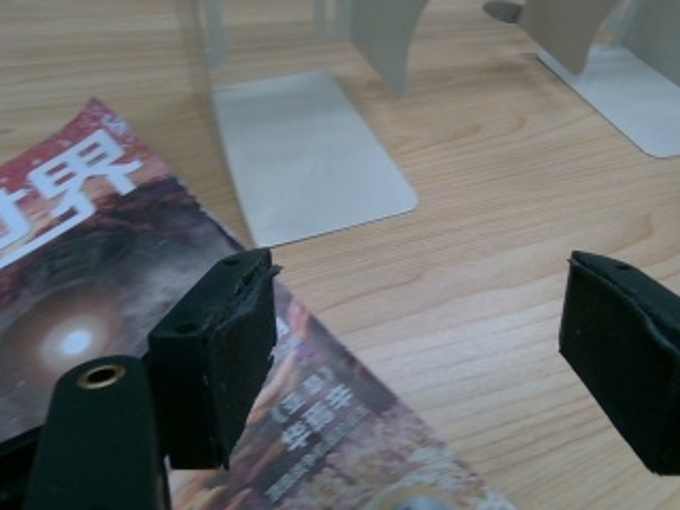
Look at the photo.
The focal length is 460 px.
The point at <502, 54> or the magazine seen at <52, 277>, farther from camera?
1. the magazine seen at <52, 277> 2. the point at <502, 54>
2
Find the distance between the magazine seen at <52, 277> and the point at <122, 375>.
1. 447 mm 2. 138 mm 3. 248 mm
2
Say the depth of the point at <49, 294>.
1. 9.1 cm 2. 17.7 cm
2
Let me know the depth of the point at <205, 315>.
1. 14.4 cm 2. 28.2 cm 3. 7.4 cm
3
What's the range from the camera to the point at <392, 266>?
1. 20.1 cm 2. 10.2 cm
1
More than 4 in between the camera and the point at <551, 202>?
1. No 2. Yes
2
